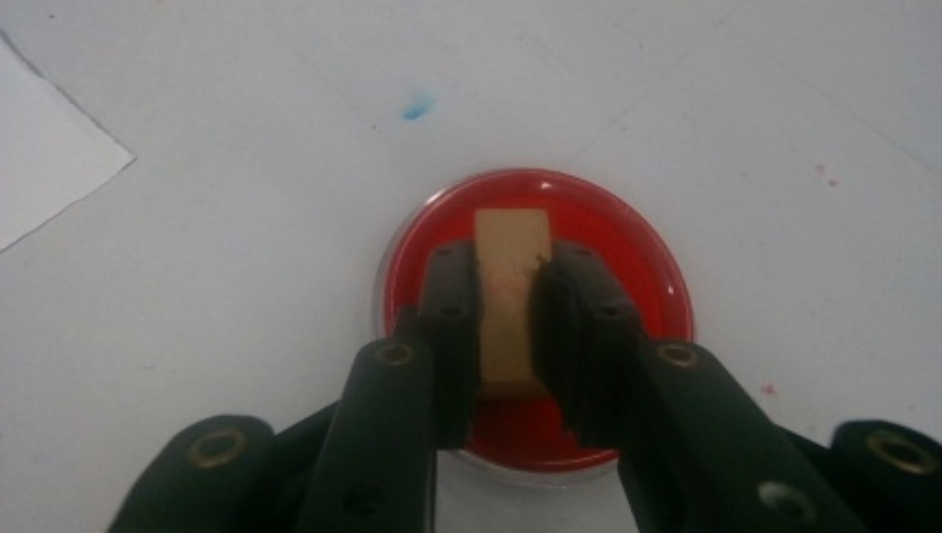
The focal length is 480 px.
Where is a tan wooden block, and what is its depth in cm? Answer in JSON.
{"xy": [512, 292], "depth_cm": 9.9}
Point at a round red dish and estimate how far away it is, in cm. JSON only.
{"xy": [656, 292], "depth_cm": 12.3}
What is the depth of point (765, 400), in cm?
13.0
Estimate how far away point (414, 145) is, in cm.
14.8
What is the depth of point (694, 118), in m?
0.165
